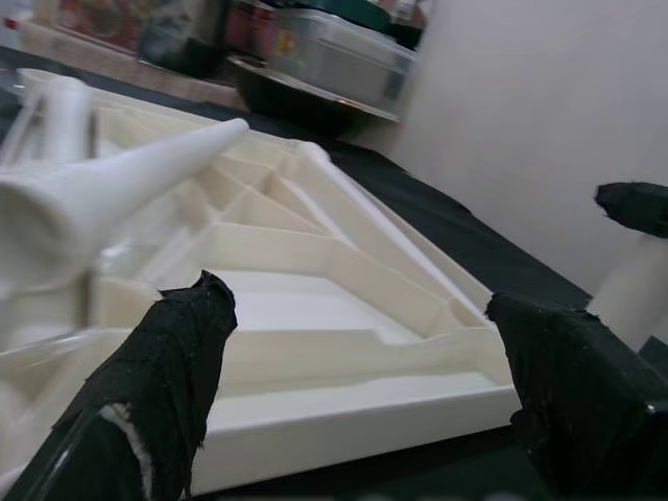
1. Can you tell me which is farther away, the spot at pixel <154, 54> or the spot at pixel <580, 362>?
The spot at pixel <154, 54>, by depth.
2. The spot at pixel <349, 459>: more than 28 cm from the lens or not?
No
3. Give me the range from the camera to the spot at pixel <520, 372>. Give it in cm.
8.8 cm.
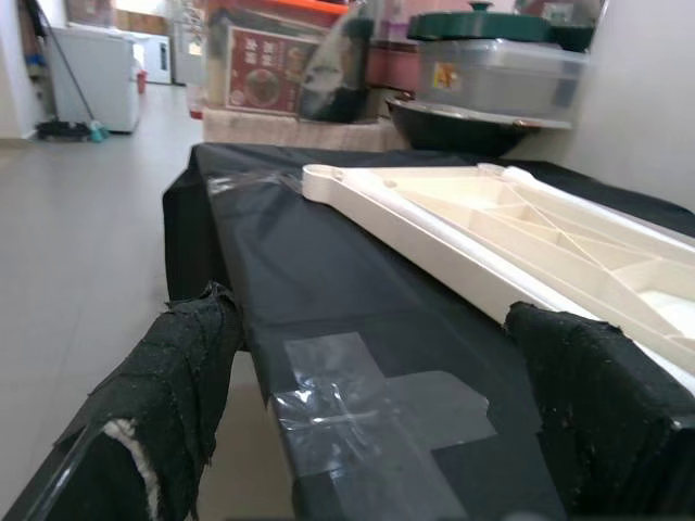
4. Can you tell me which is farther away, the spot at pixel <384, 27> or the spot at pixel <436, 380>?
The spot at pixel <384, 27>, by depth.
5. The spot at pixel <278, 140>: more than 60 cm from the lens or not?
Yes
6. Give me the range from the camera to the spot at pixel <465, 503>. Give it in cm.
19.9 cm.
